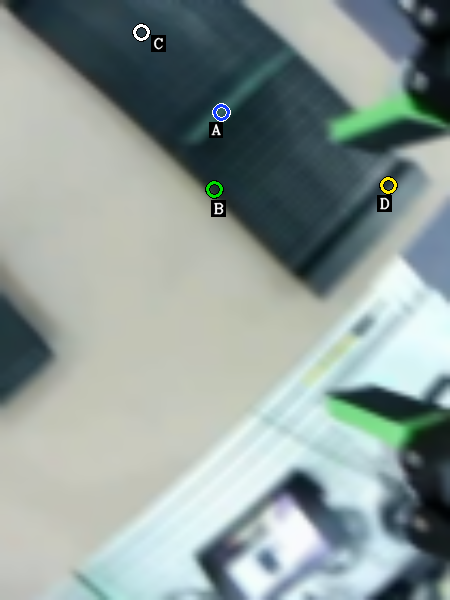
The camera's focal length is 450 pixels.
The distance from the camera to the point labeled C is 16 inches.
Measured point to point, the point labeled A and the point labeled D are 7 inches apart.
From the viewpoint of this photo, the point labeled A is 17 inches away.
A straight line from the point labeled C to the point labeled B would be 7 inches long.
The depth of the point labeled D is 17 inches.
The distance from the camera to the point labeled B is 17 inches.
